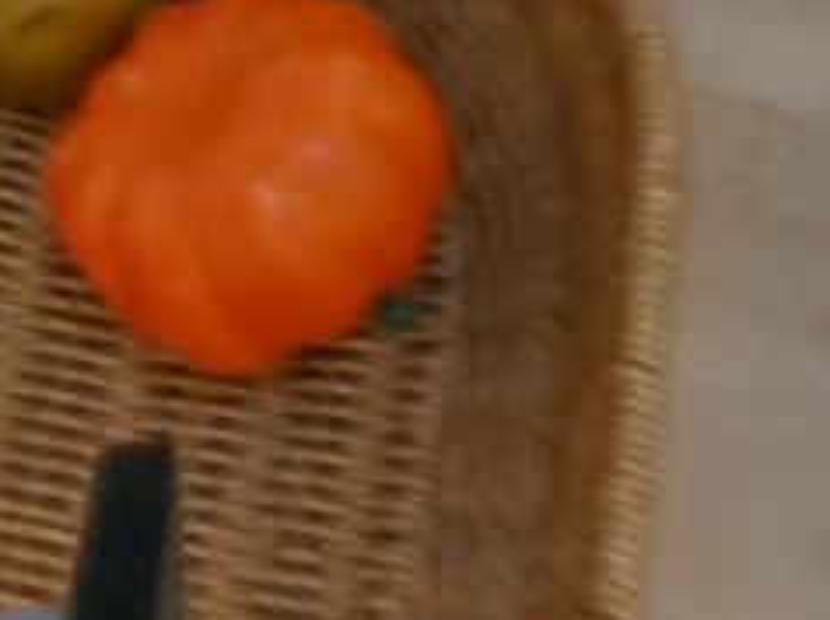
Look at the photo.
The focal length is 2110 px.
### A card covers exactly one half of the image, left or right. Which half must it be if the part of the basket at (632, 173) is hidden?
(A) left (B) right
B

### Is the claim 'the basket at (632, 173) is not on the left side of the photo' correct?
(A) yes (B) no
A

